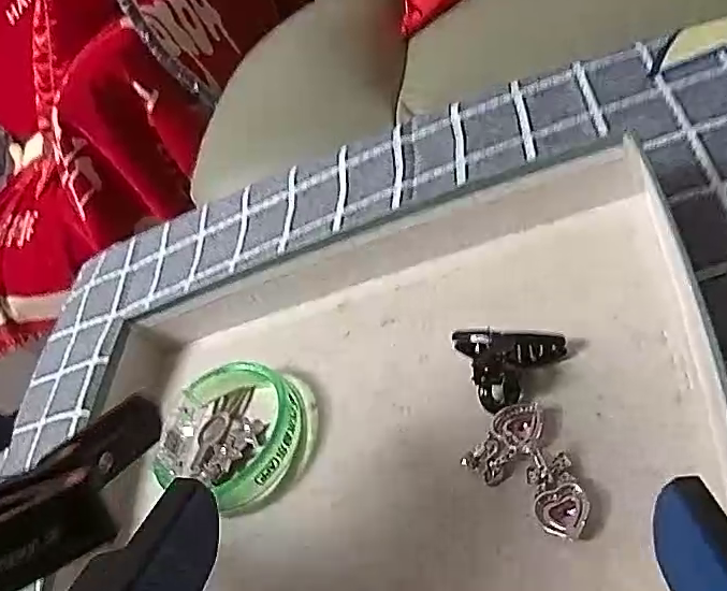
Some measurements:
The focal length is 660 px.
Prompt: Let me know the depth of point column 229, row 41.
Response: 1.165 metres, roughly.

Prompt: Tell me the distance between the camera and point column 351, row 557.
Response: Roughly 0.232 metres from the viewpoint.

Prompt: Which is the closer of the two, point column 601, row 547 or point column 85, row 328?
Response: Point column 601, row 547 is closer to the camera.

Prompt: Estimate the distance from the camera to point column 528, row 322.
Response: About 0.259 metres.

